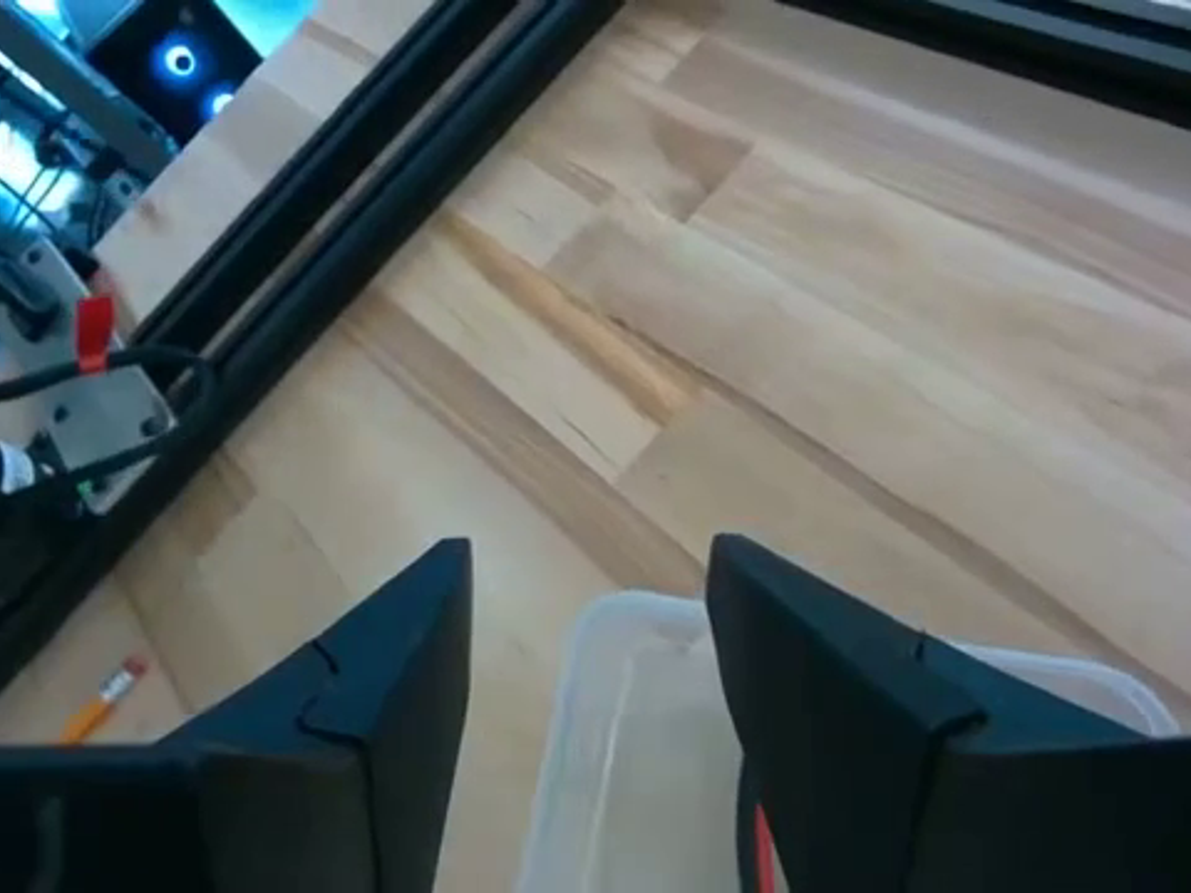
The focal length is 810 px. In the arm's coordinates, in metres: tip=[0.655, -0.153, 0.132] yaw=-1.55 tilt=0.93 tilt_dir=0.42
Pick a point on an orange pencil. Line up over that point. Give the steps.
Orange pencil: at (93, 718)
Spot straight below the gripper: (805, 716)
Error right in the picture: about -0.267 m
Error up in the picture: about 0.015 m
Picture right, in the arm's axes = (cos(yaw), sin(yaw)) = (cos(-1.55), sin(-1.55)) = (0.021, -1.000)
Picture up, in the arm's axes = (-sin(yaw), cos(yaw)) = (1.000, 0.021)
Move = error right * picture right + error up * picture up = -0.267 * (0.021, -1.000) + 0.015 * (1.000, 0.021) = (0.009, 0.267) m
Target = tip + move = (0.655, -0.153) + (0.009, 0.267) = (0.664, 0.114) m
Distance to move = sqrt(0.009^2 + 0.267^2) = 0.267 m
Already lined up (within 0.02 m)? 0.267 >= 0.02, so no
